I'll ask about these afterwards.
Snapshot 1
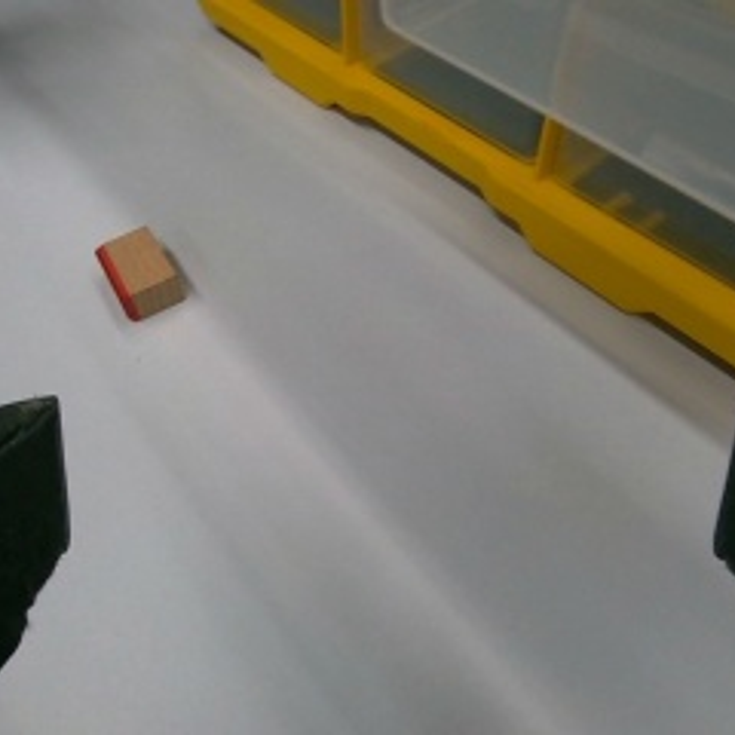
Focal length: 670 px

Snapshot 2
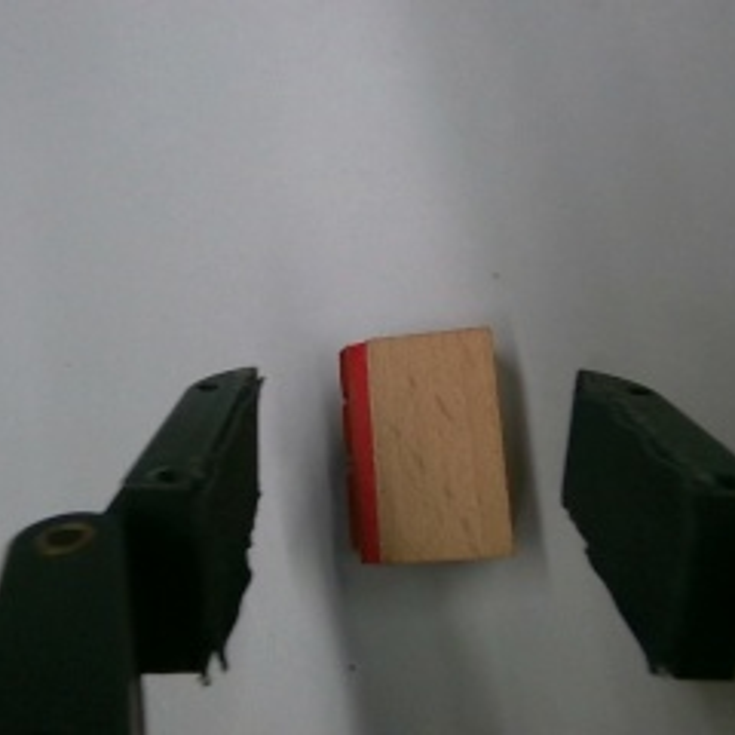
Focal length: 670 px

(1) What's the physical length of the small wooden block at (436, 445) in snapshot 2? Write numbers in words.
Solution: Thirty-five millimetres
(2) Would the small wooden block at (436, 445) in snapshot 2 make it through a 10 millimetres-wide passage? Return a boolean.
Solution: False
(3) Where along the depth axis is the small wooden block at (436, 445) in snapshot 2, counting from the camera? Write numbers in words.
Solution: One hundred four millimetres
